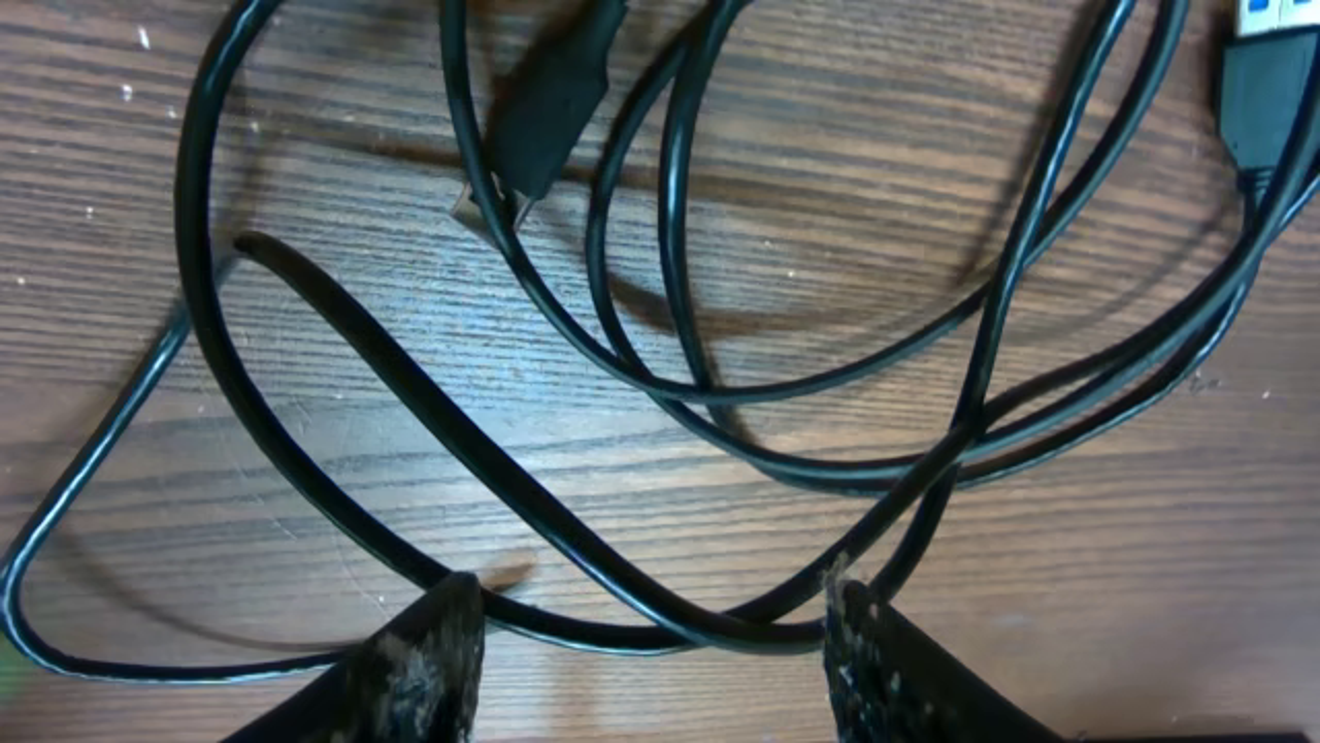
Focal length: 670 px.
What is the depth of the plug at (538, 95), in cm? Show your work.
Actual size ≈ 1.6 cm
Edge pixels: (511, 80), (587, 123)
Size in pixels = √((587 − 511)² + (123 − 80)²) = 87 px
Distance = focal length × actual size ÷ size in pixels = 670 × 1.6 ÷ 87 = 12.3 cm
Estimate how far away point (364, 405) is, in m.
0.165
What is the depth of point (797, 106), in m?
0.131
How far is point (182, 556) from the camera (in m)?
0.191
